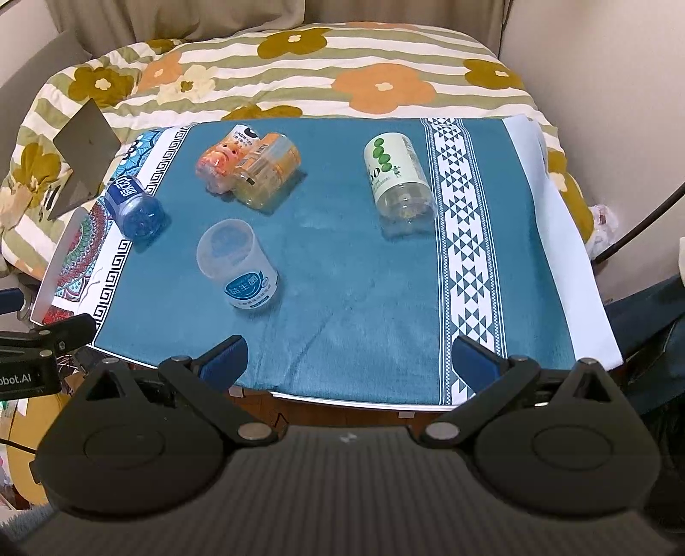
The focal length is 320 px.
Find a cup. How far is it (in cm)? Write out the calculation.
Location: (231, 257)
Edge pixels: (211, 280), (262, 251)
Size in pixels = √((262 − 211)² + (280 − 251)²) = 59 px
Actual size ≈ 5.2 cm
Depth = focal length × actual size ÷ size in pixels = 320 × 5.2 ÷ 59 = 28.2 cm
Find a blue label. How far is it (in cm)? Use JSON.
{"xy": [246, 286], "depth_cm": 27.9}
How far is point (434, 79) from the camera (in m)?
0.82
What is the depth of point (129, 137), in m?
0.82
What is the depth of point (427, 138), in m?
0.43
